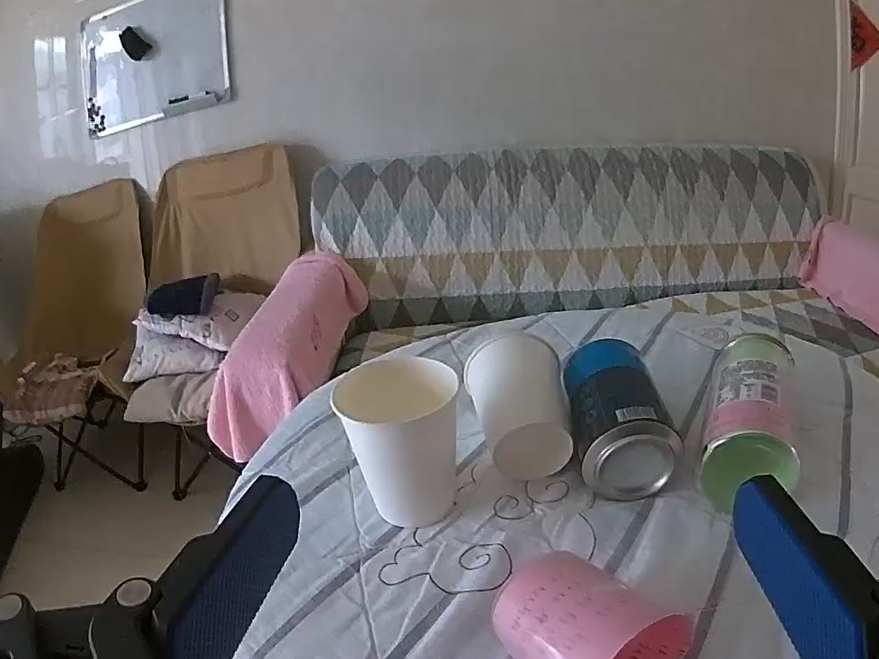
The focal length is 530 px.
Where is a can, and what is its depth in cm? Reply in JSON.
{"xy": [621, 422], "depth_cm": 30.2}
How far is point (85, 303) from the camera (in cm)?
136.0
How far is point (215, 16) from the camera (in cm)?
122.3
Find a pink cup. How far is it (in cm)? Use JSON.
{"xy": [588, 638], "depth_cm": 17.5}
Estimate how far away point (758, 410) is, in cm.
29.1
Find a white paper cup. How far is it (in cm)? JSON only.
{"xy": [403, 488], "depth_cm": 28.6}
